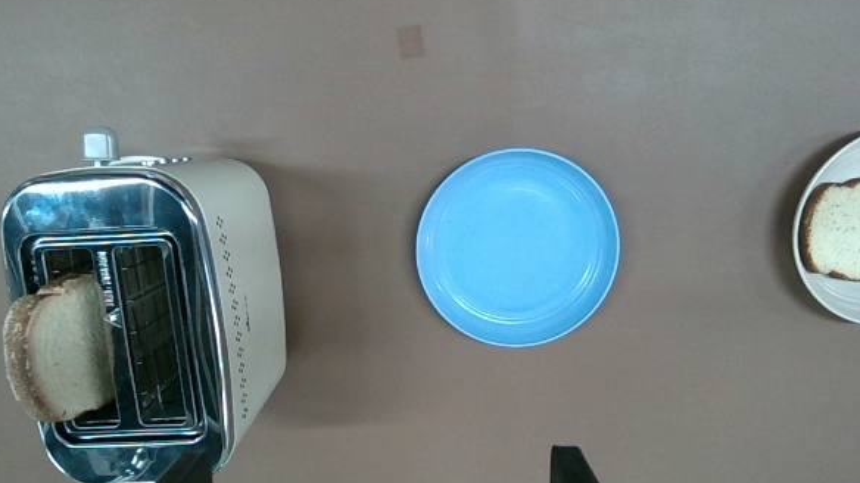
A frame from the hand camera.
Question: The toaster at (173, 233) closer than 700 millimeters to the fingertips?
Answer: yes

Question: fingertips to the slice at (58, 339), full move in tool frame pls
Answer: left 243 millimeters, down 25 millimeters, forward 228 millimeters

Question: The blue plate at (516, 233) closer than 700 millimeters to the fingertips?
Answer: yes

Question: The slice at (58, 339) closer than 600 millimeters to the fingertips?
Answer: yes

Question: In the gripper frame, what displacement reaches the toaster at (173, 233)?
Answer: left 165 millimeters, up 48 millimeters, forward 241 millimeters

